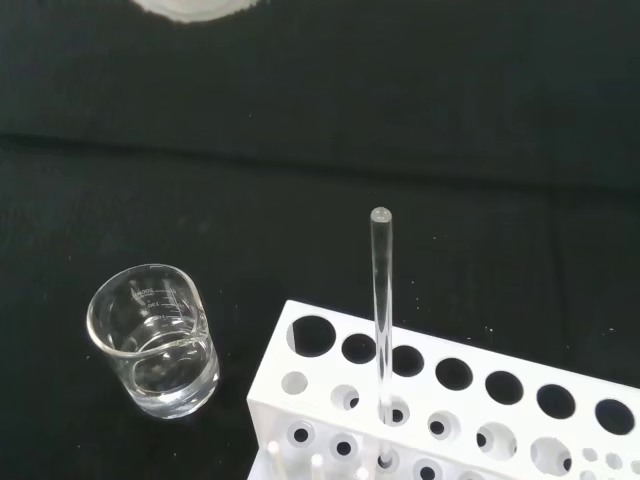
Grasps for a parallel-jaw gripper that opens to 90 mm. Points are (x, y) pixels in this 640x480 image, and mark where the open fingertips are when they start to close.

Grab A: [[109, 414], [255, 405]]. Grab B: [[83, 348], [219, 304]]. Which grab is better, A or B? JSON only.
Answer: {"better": "B", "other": "misses"}

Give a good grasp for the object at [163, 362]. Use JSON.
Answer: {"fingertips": [[86, 364], [218, 302]]}

